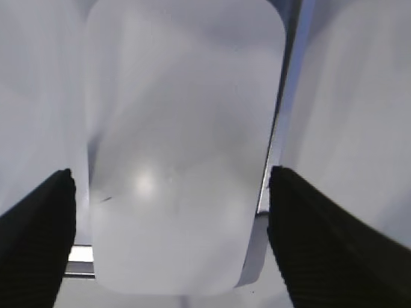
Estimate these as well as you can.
<question>From where the fingers are now, what move reaches the eraser located at (183, 137)? Give all three directions. Use inches.</question>
<answer>right: 0.2 inches, then up: 0.6 inches, then forward: 0.3 inches</answer>
